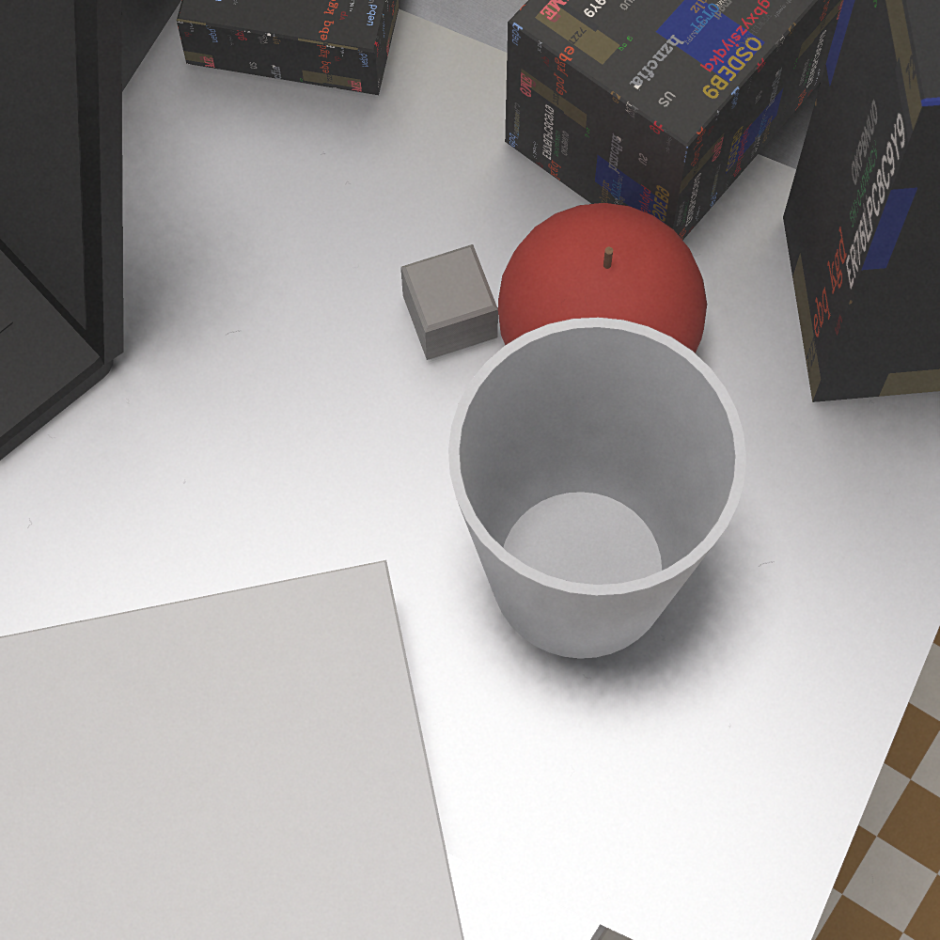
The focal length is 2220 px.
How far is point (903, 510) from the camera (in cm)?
72.2
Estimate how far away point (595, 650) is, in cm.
69.0
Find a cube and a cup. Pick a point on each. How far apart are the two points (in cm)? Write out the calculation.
Cube: pixel (449, 302), depth ~ 72.1 cm
Cup: pixel (594, 478), depth ~ 71.1 cm
Difference in the image plane ~ 7.4 cm
Depth difference = 72.1 - 71.1 = 1.0 cm
Total distance = sqrt(difference in the image plane**2 + depth difference**2) = sqrt(7.4**2 + 1.0**2) = 7.5 cm
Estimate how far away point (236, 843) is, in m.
0.641
